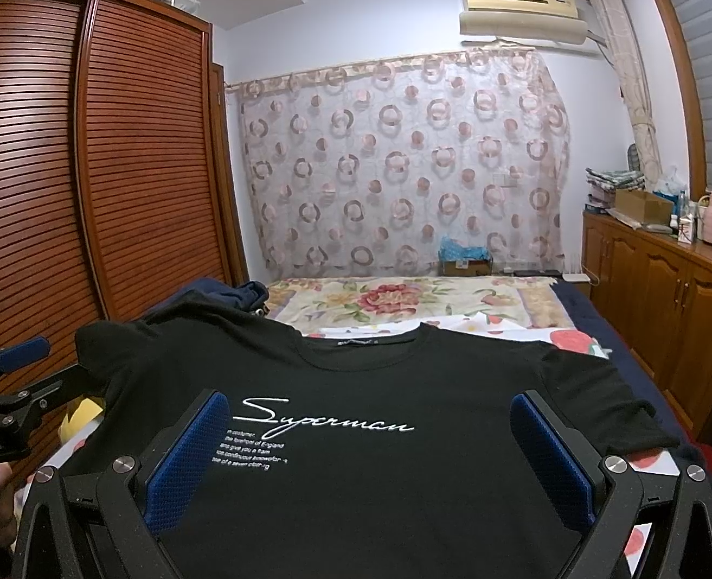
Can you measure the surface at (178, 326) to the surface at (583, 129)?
about 2.50 m
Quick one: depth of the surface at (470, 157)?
about 2.01 m
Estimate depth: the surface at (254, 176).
about 2.43 m
